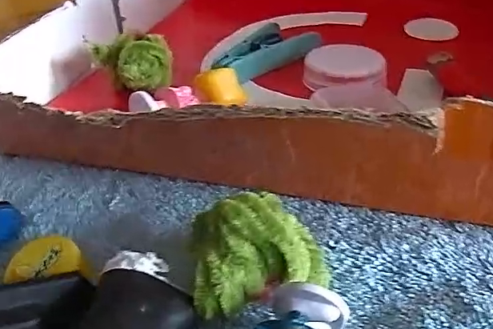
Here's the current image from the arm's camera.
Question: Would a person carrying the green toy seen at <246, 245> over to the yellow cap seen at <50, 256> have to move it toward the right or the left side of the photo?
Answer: left

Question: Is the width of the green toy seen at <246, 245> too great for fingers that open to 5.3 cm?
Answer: no

